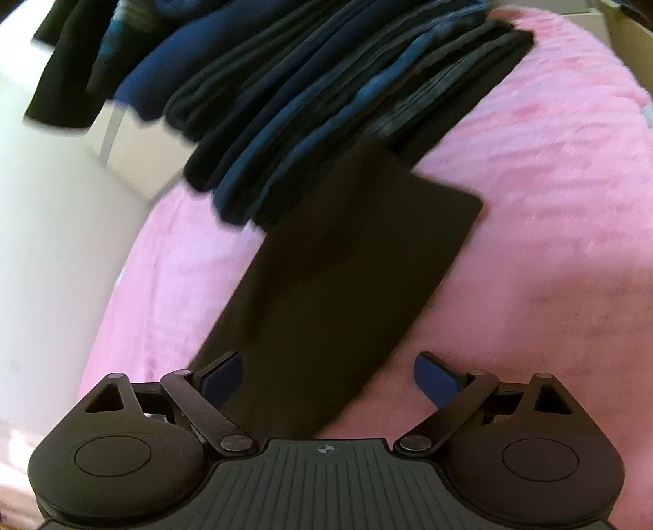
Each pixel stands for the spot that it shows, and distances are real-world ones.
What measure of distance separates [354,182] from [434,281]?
9.2 cm

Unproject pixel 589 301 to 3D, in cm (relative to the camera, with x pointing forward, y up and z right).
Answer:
(10.1, -0.8, 11.9)

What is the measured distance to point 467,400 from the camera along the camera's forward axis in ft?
0.244

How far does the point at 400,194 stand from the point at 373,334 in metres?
0.094

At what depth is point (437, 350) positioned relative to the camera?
145 millimetres

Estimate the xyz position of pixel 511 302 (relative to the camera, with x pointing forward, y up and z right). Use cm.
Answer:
(12.9, -0.9, 8.9)

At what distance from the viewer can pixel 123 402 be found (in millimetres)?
65

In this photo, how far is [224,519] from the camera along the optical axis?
0.035m

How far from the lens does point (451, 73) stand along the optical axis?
0.191 m

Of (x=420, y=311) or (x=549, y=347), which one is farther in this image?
(x=420, y=311)

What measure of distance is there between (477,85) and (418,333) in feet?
0.692

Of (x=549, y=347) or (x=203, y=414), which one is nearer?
(x=203, y=414)

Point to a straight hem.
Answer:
(367, 228)

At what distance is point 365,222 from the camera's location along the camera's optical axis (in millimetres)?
199

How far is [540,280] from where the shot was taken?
0.123 meters

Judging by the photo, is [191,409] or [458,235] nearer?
[191,409]

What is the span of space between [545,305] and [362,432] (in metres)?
0.115

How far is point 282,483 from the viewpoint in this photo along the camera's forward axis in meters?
0.046
